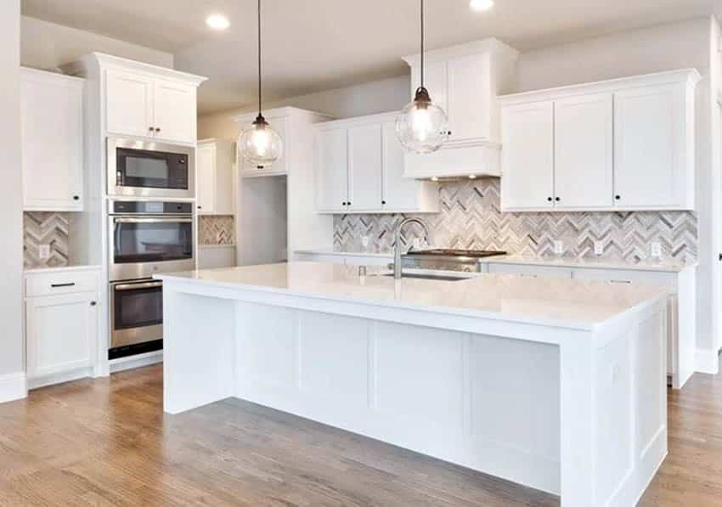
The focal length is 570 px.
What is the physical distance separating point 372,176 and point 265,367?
2.86m

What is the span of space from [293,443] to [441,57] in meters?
3.66

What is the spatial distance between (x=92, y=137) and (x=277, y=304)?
104 inches

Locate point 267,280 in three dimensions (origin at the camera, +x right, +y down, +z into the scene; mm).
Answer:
(-517, 150, 3139)

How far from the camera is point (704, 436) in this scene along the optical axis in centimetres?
318

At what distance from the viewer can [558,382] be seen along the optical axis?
2461 mm

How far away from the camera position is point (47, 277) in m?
4.21

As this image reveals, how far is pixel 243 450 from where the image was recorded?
9.98 ft

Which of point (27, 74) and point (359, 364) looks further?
point (27, 74)

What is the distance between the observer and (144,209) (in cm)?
476

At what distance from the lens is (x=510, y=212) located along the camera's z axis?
5.33 m

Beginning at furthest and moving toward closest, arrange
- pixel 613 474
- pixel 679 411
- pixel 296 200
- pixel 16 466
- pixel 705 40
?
pixel 296 200
pixel 705 40
pixel 679 411
pixel 16 466
pixel 613 474

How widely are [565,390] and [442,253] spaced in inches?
133

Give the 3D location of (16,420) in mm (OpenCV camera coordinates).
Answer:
(-2126, 1033, 3520)

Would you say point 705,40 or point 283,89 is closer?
point 705,40

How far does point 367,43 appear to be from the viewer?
5.02 meters

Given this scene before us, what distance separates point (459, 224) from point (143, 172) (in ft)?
9.83

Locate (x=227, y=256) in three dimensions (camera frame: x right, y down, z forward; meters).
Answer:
(-1.67, 0.04, 7.14)

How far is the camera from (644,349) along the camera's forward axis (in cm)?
252

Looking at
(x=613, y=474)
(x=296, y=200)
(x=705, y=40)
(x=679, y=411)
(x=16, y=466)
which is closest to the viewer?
(x=613, y=474)

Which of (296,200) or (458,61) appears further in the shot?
(296,200)

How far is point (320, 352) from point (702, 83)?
3681 mm

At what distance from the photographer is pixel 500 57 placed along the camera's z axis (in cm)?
504
